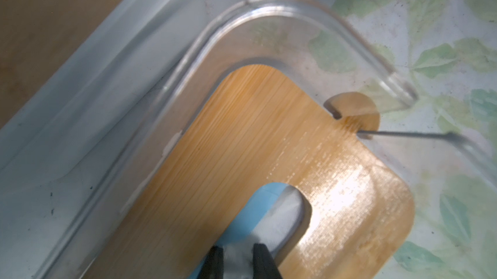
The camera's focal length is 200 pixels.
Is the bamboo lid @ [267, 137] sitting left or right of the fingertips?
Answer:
Right, no doubt.
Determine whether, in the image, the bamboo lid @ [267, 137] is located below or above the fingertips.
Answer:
In the image, the bamboo lid @ [267, 137] is above the fingertips.
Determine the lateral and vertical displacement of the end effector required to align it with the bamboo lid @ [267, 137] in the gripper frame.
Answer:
Move 1.3 cm to the right and 4.6 cm up.
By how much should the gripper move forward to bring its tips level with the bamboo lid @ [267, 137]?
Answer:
2.0 cm.
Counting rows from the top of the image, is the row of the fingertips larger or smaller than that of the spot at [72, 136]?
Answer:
The row number is larger for the fingertips.
